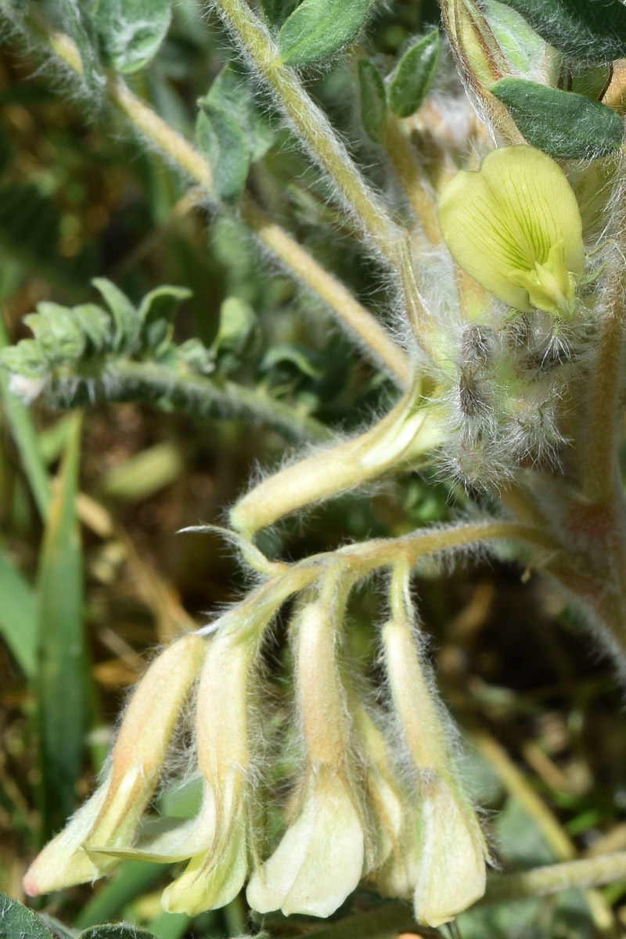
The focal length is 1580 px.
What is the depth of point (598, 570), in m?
0.15
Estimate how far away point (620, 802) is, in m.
0.19
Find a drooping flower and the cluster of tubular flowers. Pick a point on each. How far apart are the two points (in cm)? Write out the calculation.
Drooping flower: at (436, 792), depth ≈ 12.8 cm
Cluster of tubular flowers: at (336, 780), depth ≈ 12.6 cm
Difference across the image ≈ 0.8 cm
Depth difference = 12.8 - 12.6 = 0.2 cm
Total distance = √(difference across the image² + depth difference²) = √(0.8² + 0.2²) = 0.8 cm
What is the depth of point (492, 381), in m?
0.13
